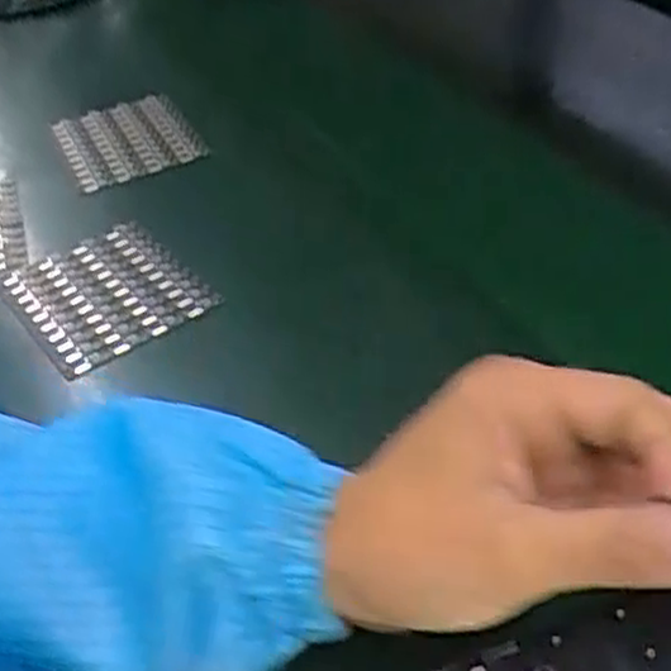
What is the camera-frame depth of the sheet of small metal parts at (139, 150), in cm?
64.6
